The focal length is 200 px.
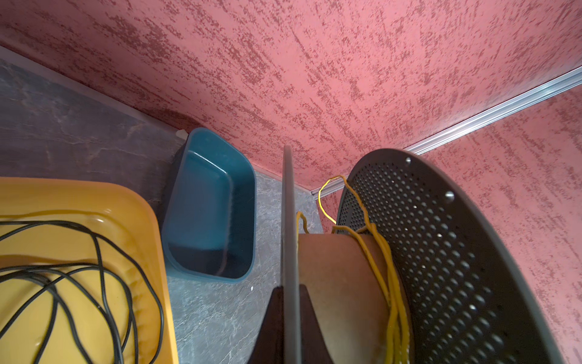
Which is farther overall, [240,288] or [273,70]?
[240,288]

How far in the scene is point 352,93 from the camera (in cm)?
44.4

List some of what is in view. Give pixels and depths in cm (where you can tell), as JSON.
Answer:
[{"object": "brown core", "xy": [340, 284], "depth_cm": 10.4}, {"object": "thin yellow wire", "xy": [387, 267]}]

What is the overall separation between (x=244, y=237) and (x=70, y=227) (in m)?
0.237

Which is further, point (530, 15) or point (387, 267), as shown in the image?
point (530, 15)

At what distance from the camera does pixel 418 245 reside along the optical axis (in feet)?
0.312

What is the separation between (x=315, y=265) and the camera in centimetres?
10.8

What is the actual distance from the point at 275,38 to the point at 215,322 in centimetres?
42.7

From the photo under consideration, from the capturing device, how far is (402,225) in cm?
10.8

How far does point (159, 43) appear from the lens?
28.5 centimetres

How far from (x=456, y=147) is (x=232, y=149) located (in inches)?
29.89

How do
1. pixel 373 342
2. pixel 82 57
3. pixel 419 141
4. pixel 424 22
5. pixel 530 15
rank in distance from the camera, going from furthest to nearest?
1. pixel 419 141
2. pixel 530 15
3. pixel 424 22
4. pixel 82 57
5. pixel 373 342

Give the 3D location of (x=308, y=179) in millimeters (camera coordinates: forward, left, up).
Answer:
(809, -80, 4)

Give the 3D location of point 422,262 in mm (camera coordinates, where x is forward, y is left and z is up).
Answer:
(92, -60, -34)

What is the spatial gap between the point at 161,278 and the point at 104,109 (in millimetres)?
256

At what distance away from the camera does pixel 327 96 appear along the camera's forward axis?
0.435 metres

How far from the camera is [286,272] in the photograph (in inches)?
2.85

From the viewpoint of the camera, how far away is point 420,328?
3.64 inches
